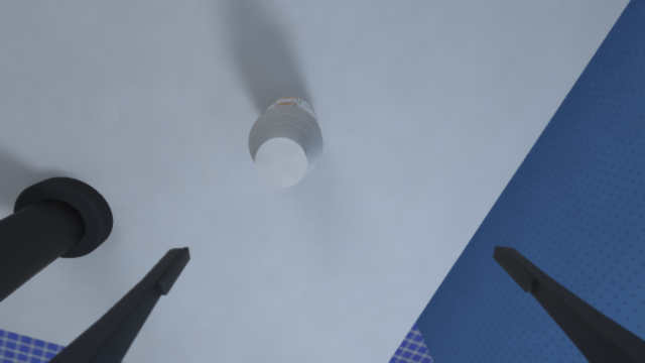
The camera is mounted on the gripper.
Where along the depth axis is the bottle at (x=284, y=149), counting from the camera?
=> 179 millimeters
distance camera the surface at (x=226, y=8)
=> 295 millimeters
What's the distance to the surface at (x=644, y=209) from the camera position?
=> 454 millimeters
